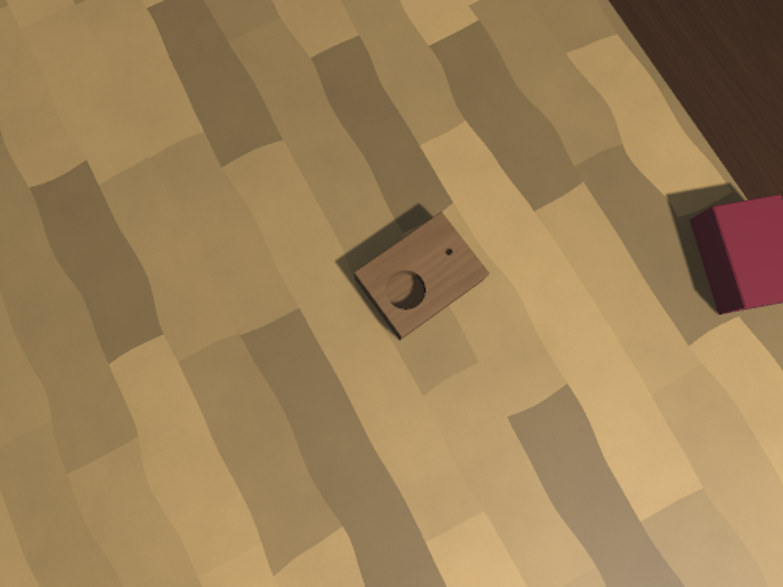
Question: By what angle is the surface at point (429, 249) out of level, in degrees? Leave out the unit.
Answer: 0

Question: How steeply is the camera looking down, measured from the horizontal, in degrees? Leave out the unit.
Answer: 79

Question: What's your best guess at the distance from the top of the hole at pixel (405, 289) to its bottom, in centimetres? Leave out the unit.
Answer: 1.1

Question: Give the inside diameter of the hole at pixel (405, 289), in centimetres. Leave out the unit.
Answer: 2.4

